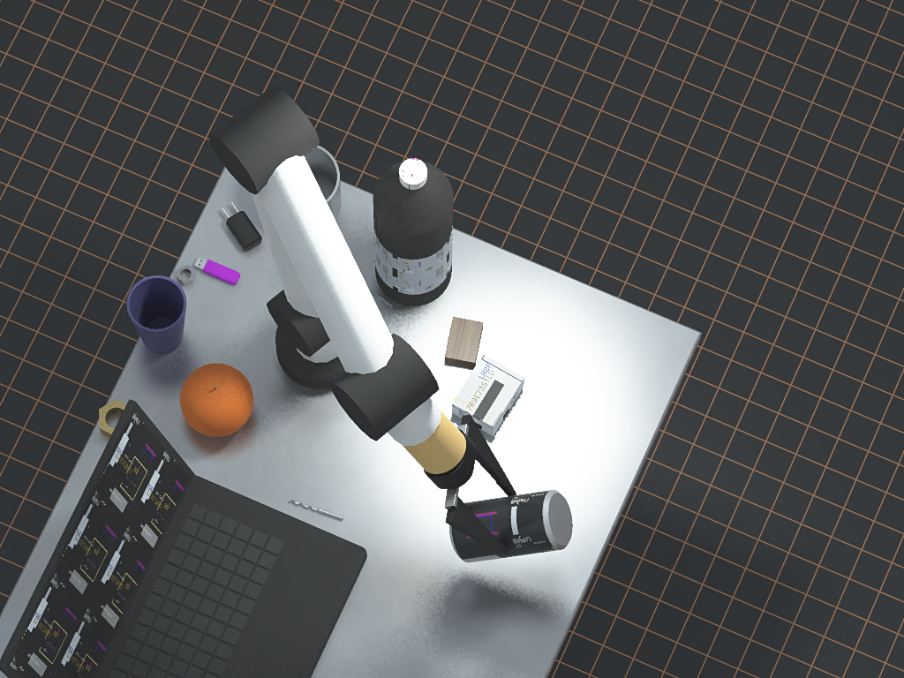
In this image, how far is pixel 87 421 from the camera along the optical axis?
5238mm

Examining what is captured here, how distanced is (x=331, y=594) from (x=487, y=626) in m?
0.177

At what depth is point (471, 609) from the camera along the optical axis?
4.488m

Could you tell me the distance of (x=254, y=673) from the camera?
4.450 m

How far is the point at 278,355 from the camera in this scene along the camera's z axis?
455.1cm

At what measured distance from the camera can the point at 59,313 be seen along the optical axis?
17.343 feet

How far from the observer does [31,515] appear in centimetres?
519.6

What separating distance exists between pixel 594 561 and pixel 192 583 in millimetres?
450

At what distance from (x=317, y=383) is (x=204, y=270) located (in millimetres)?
194

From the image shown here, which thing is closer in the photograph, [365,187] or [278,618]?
[278,618]

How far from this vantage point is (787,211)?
534.1cm

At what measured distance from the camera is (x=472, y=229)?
532.9 cm

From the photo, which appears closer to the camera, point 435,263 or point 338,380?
point 338,380

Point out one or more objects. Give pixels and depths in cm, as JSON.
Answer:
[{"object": "block", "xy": [463, 342], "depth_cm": 457.1}, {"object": "can", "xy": [518, 525], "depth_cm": 435.3}]

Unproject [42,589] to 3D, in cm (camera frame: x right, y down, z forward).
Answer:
(-43.5, 26.6, 428.5)

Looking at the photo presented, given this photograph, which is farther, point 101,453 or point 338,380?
point 101,453

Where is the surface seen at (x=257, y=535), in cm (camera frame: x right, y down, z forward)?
(-21.8, 22.0, 450.0)

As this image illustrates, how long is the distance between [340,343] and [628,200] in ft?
4.116
